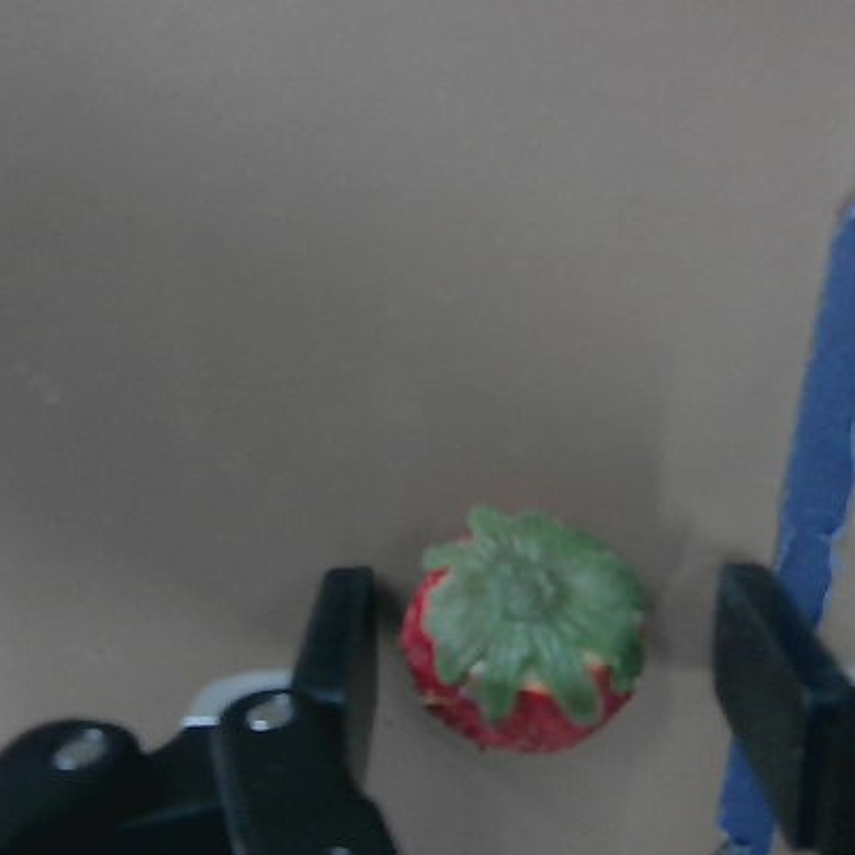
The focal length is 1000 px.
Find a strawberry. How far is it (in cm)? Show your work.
Pixel: (521, 638)
Opposite edges: (413, 599), (641, 670)
Size in the image = √((641 − 413)² + (670 − 599)²) = 239 px
True size ≈ 3.2 cm
Depth = focal length × true size / size in the image = 1000 × 3.2 / 239 = 13.4 cm
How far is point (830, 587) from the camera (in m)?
0.152
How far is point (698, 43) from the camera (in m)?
0.124
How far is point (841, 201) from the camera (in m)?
0.131
